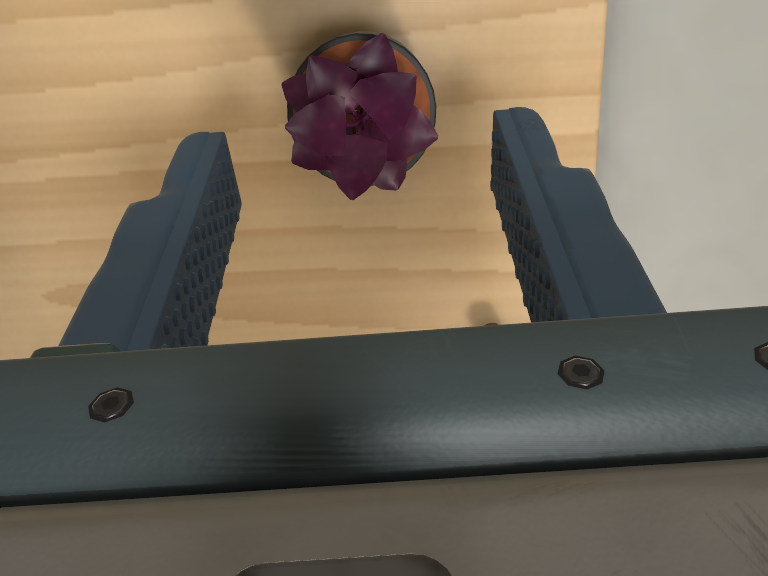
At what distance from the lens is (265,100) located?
222 millimetres

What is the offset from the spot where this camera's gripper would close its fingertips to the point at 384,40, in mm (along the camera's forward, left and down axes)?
(2, -5, -28)

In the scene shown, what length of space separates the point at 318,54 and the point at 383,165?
3.7 cm

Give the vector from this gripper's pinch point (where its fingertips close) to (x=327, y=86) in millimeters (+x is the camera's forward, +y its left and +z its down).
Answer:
(-3, 8, -16)

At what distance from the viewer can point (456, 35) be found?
215 mm

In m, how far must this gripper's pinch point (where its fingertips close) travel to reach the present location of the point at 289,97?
0.028

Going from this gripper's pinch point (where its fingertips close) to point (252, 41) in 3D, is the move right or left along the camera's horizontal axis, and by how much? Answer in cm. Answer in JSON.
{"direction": "left", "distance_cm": 3.7}

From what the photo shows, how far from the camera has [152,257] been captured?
0.117 metres

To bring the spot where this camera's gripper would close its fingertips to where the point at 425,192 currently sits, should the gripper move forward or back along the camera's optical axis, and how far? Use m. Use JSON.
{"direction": "forward", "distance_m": 0.073}

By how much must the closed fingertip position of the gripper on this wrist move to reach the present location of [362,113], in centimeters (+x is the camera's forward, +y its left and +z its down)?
(1.0, 0.0, -1.3)

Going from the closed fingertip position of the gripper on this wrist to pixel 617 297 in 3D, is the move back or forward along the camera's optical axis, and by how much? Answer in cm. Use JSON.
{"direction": "back", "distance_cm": 6.1}

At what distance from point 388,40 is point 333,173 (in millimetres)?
34

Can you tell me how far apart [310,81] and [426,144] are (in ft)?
0.102

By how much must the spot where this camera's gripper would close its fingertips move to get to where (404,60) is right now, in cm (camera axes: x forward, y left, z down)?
(1.3, -1.0, -2.7)

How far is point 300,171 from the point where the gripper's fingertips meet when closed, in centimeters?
7.4

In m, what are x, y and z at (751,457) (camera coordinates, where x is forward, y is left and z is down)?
(0.065, -0.035, 0.016)

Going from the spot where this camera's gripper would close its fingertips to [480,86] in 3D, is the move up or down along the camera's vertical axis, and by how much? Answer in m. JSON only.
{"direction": "up", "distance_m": 0.035}

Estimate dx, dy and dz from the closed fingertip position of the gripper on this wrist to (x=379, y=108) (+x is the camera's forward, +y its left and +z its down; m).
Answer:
(-0.003, -0.004, -0.011)

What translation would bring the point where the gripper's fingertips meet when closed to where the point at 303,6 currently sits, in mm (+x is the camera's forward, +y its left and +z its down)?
(51, 20, -57)

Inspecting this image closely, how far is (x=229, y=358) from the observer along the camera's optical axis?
0.078 metres
